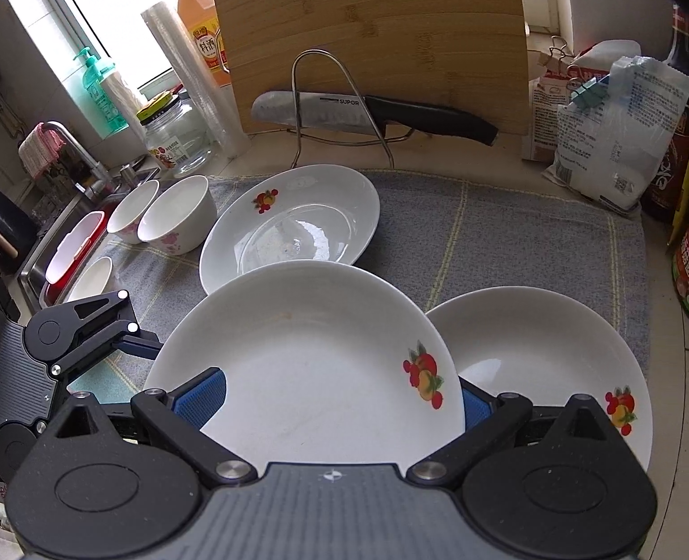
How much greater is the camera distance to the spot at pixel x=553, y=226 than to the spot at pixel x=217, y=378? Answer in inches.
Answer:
5.0 in.
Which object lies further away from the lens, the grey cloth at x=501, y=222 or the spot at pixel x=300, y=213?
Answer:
The spot at pixel x=300, y=213.
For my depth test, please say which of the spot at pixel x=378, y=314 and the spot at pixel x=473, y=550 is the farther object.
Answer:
The spot at pixel x=378, y=314.
